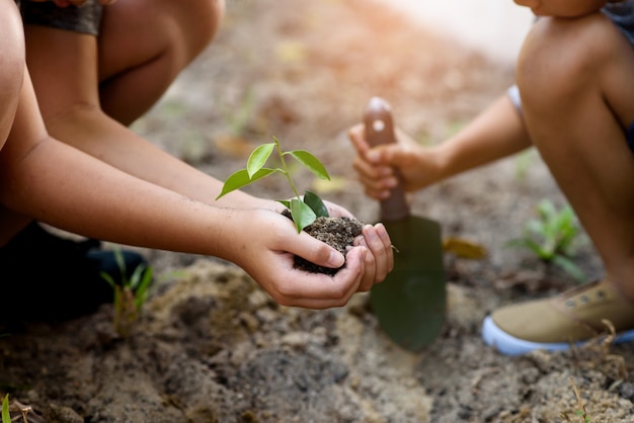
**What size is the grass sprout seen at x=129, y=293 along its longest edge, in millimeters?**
I'd say 93 mm.

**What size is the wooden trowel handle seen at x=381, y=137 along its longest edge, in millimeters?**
I'd say 141 mm.

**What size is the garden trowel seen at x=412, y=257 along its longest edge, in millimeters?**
I'd say 294 mm.

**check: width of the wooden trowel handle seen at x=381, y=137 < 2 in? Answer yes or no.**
yes

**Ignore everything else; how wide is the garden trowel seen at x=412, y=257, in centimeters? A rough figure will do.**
It's about 9 cm across.

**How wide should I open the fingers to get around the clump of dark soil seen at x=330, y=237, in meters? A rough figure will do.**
Looks like 0.07 m.

